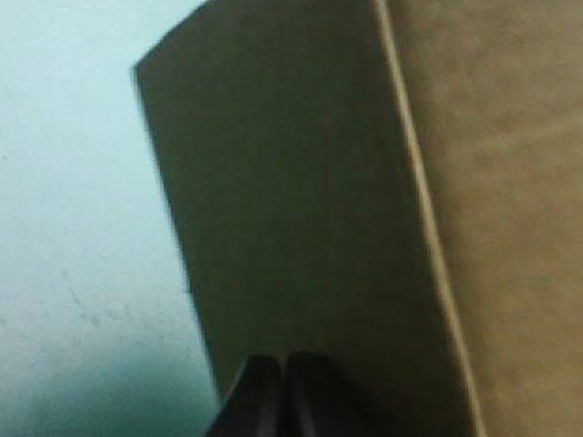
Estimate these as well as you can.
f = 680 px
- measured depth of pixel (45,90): 41.2 cm
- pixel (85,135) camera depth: 41.4 cm
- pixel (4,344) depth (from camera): 31.7 cm
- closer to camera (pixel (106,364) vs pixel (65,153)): pixel (106,364)
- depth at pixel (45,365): 32.3 cm
